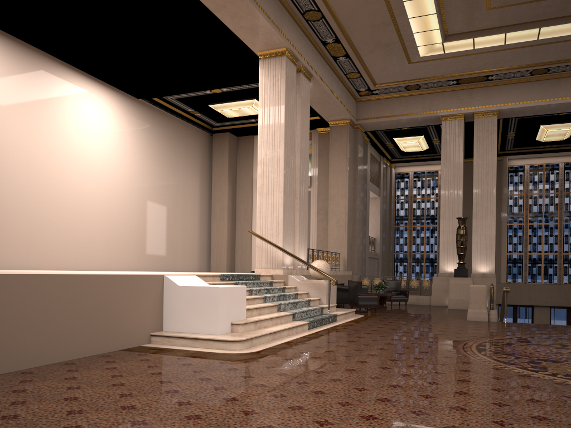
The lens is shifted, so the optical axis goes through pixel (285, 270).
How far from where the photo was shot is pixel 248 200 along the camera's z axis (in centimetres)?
1924

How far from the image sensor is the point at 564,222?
2155cm

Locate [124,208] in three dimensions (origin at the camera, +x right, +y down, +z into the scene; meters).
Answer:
(-4.87, -1.88, 14.82)

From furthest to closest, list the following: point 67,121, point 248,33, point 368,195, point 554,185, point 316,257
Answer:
1. point 554,185
2. point 368,195
3. point 316,257
4. point 67,121
5. point 248,33

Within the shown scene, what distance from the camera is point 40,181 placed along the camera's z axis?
1204 cm

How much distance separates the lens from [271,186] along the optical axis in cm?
1182

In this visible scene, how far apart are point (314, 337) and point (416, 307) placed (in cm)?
838

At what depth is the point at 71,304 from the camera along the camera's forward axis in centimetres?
554

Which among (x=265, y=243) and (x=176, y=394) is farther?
(x=265, y=243)

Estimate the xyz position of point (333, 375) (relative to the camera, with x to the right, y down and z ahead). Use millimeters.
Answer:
(479, 1061, 4935)

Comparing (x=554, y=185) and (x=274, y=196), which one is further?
(x=554, y=185)

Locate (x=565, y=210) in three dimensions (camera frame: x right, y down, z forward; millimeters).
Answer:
(12288, -2608, 21543)

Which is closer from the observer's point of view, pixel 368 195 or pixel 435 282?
pixel 435 282

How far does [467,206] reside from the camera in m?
22.5

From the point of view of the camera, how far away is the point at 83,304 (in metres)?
5.71

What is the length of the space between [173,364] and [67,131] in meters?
9.80

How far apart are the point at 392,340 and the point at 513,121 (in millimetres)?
13249

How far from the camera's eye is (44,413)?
3489mm

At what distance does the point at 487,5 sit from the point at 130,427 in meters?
12.6

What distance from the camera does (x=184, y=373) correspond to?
494 centimetres

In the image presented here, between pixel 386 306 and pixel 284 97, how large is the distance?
685 cm

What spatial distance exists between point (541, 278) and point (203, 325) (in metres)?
19.6

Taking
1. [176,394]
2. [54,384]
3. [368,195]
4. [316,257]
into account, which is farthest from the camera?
[368,195]
